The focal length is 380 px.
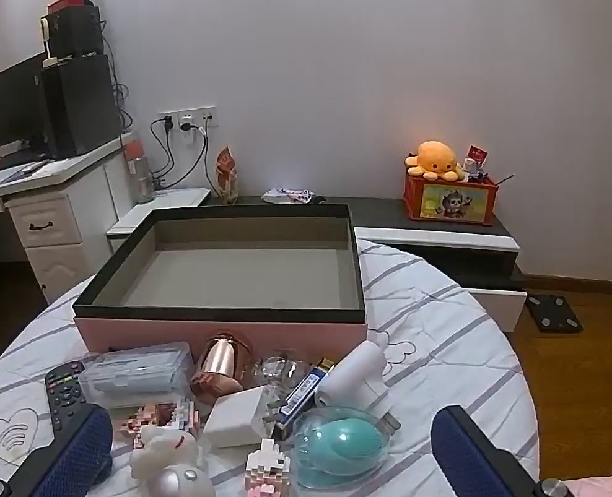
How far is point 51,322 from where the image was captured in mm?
384

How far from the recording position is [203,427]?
0.27m

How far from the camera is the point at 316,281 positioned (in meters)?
0.45

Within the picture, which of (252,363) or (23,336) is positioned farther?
(23,336)

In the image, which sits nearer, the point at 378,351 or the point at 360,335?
the point at 378,351

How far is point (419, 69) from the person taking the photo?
1.31 metres

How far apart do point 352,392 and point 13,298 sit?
7.049 ft

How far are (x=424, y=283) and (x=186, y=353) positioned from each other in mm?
283

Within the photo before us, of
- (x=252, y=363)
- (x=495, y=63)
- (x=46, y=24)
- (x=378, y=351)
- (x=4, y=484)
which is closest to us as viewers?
(x=4, y=484)

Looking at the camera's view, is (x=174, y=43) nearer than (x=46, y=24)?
No

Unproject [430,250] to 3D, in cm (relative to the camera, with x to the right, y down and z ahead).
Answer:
(41.5, 0.0, 123.3)

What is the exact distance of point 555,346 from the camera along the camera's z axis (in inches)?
51.09

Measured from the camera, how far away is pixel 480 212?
1320 millimetres

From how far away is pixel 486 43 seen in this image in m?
1.22

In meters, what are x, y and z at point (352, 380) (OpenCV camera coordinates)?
(0.035, 0.095, 0.265)

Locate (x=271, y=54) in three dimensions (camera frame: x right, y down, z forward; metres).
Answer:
(-0.113, -0.747, 1.321)

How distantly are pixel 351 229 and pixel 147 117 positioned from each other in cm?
134.1

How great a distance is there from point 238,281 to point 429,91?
1244 mm

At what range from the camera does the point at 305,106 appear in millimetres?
1413

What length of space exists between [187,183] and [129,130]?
35.7cm

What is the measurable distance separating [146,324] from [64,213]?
101.1 centimetres

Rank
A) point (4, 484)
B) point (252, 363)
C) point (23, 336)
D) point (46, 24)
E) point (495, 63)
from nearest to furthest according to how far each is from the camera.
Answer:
1. point (4, 484)
2. point (252, 363)
3. point (23, 336)
4. point (46, 24)
5. point (495, 63)

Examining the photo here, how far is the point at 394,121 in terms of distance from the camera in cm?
141.4
